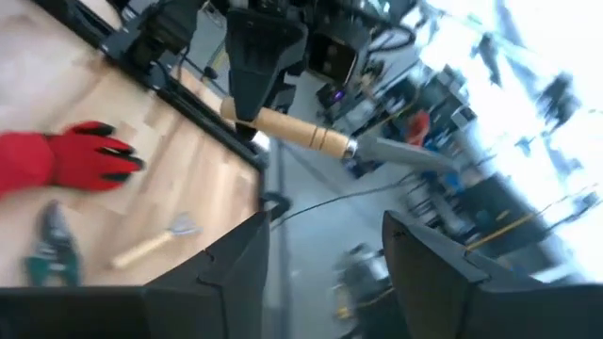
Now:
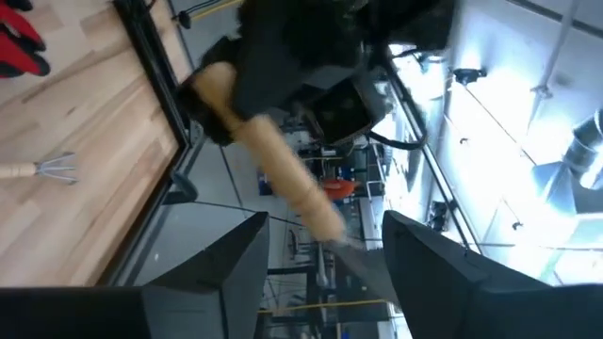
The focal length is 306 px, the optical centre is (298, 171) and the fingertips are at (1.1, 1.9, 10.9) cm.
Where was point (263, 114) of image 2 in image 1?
[262, 107]
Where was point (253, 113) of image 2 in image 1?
[257, 111]
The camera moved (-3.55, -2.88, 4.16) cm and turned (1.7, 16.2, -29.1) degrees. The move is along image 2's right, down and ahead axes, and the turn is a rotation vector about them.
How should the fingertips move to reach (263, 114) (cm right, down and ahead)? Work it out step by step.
Match in image 1: (262, 107)
Lens distortion: small
Without the rotation = (262, 107) rotated by (-1.7, -16.2, 29.1) degrees = (210, 80)
Shift in x = 210 - 263 = -53 px
Pixels from centre = 210 - 298 = -88 px
Depth = (focal length * move right - pixels from centre * move ahead) / shift = (306 * (-3.55) - (-88) * 4.16) / (-53) = (-1086.3 - (-366.08)) / (-53) = -720.22 / (-53) = 13.6 cm
Right of the camera = (x - centre x) * depth / focal length = (263 - 298) * 13.6 / 306 = -1.6 cm
Down from the camera = (y - centre y) * depth / focal length = (114 - 171) * 13.6 / 306 = -2.5 cm
From the fingertips = (right, down, depth) - fingertips = (-1.6, -2.5, 13.6) - (1.1, 1.9, 10.9) = (-2.7, -4.4, 2.7) cm
Would closing now pinch that exact spot? no
